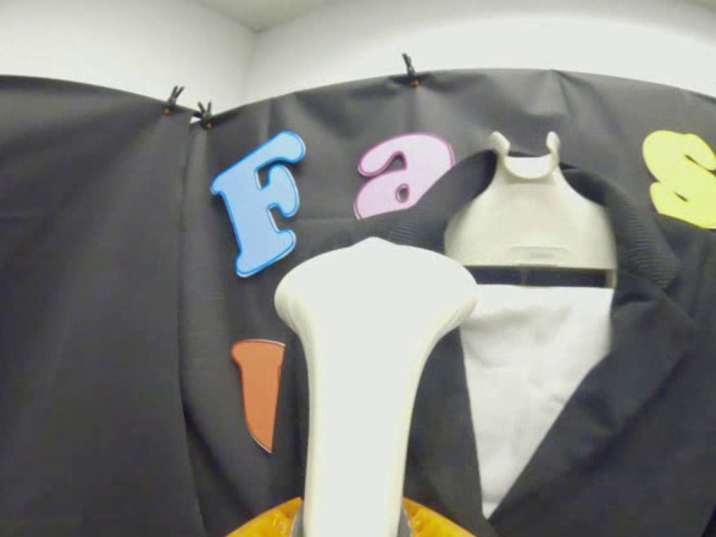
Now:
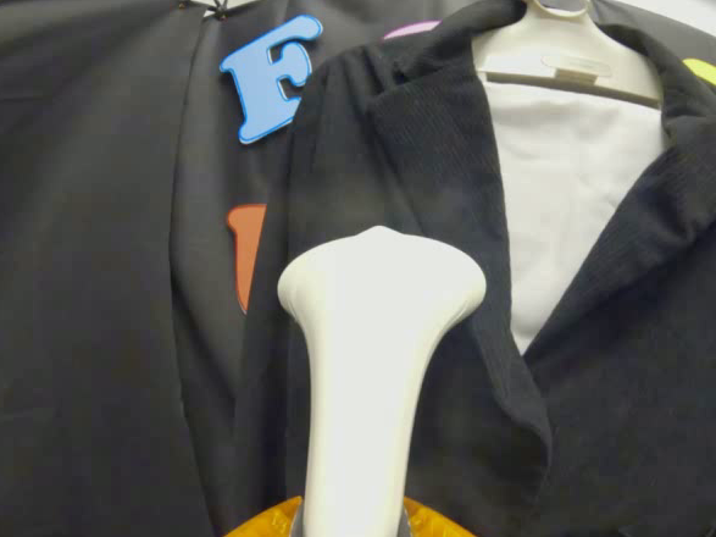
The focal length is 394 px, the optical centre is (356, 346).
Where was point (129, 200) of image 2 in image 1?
[138, 330]
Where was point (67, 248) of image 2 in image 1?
[84, 376]
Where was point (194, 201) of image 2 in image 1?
[199, 332]
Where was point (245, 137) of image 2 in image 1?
[242, 270]
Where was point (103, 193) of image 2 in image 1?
[112, 323]
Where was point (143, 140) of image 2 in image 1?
[146, 269]
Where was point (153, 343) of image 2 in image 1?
[169, 462]
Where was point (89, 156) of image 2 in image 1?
[97, 286]
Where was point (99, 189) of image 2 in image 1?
[109, 320]
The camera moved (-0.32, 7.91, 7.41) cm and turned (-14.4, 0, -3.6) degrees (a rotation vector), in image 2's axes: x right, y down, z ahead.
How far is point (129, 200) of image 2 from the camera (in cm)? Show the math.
In image 1: (138, 330)
Lens distortion: too large to triangulate
Estimated depth ≈ 62.9 cm
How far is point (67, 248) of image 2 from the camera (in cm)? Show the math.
In image 1: (84, 376)
Lens distortion: too large to triangulate
Estimated depth ≈ 54.6 cm
